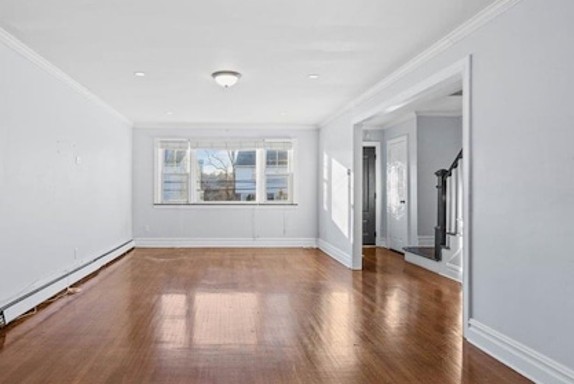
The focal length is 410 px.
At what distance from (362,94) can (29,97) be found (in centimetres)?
408

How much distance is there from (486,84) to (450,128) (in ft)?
15.8

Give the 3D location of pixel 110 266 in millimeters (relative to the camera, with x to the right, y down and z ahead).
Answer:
(-2748, 1153, 6048)

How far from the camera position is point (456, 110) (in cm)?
769

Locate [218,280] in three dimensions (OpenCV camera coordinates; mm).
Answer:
(-923, 1152, 5291)

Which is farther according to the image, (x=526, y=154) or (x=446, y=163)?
(x=446, y=163)

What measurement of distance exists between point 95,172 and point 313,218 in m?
4.44

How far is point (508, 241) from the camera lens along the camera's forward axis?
3099mm

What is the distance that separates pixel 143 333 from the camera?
3.26 metres

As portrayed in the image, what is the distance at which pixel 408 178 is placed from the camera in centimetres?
796

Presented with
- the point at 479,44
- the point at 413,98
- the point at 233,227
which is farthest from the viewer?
the point at 233,227

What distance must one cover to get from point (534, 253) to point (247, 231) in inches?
233

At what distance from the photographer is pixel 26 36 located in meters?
3.27

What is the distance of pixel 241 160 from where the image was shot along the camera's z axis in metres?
8.34

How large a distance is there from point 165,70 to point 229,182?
4.07 metres

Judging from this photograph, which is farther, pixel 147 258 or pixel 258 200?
pixel 258 200

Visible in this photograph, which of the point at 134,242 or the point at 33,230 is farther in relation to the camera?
the point at 134,242

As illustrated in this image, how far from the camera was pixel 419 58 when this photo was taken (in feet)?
13.8

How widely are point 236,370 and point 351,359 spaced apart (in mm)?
836

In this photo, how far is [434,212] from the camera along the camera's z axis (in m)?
7.93

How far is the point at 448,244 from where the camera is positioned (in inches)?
237

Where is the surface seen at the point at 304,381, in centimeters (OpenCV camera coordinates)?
(10, 119, 260)

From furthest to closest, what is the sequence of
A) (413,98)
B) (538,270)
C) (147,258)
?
(147,258), (413,98), (538,270)
